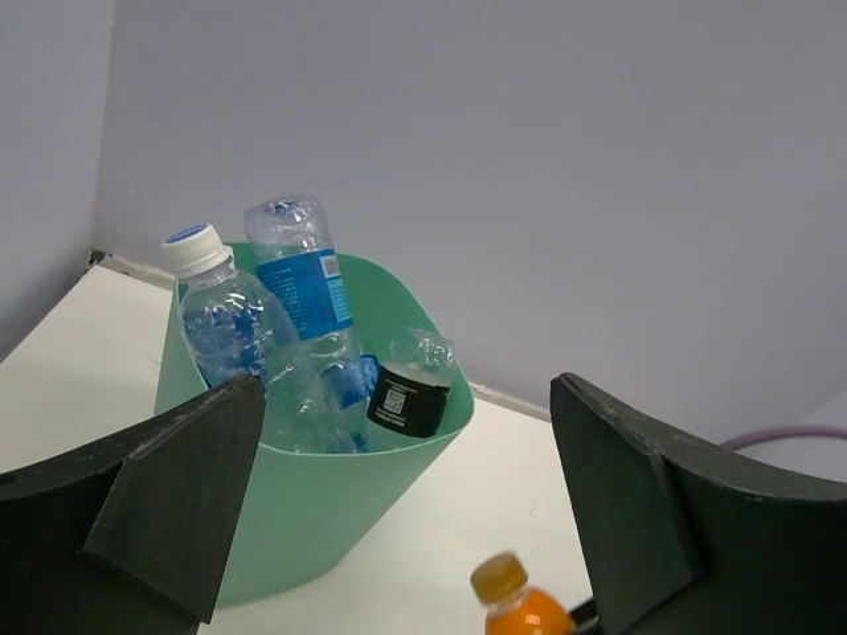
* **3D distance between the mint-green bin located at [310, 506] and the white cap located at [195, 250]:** 177mm
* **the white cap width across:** 29mm
